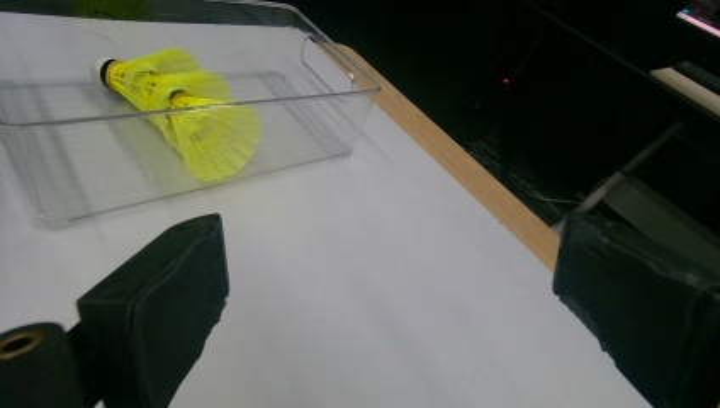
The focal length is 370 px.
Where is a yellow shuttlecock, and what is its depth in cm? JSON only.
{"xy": [208, 128], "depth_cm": 24.0}
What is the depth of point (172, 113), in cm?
21.2
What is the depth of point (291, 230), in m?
0.283
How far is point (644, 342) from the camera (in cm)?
6.8
